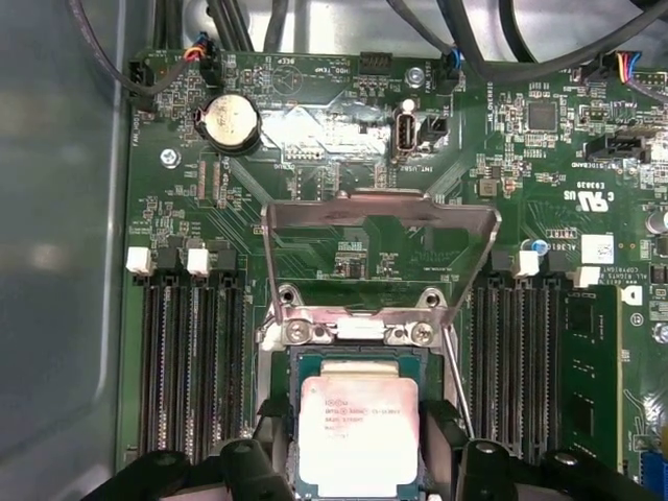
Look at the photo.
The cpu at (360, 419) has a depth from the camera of 0.15 metres.
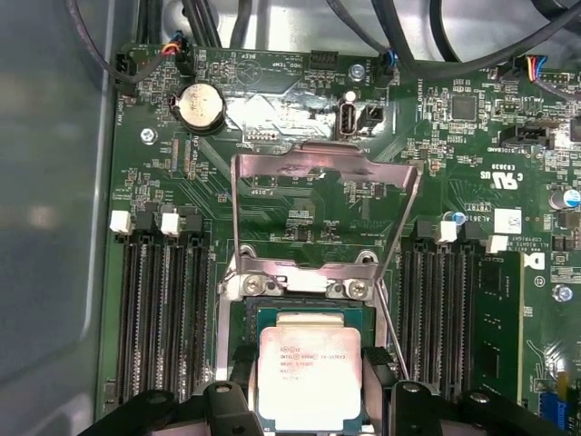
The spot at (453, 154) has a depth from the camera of 0.17 metres.
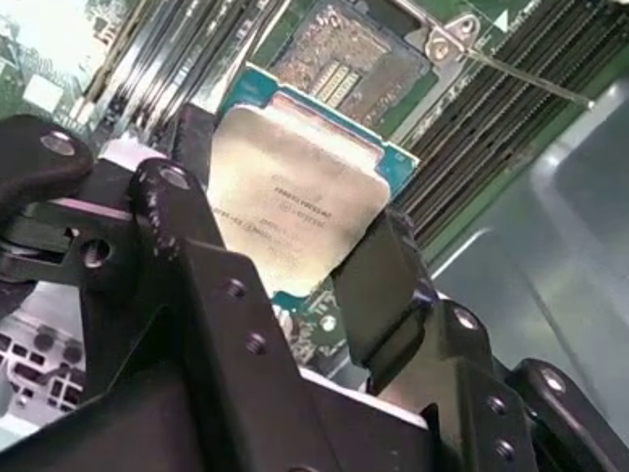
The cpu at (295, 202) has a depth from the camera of 0.15 metres.
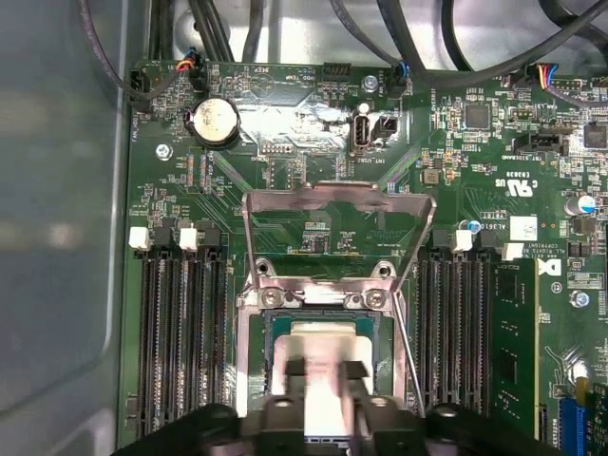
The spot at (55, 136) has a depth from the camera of 0.12 metres.
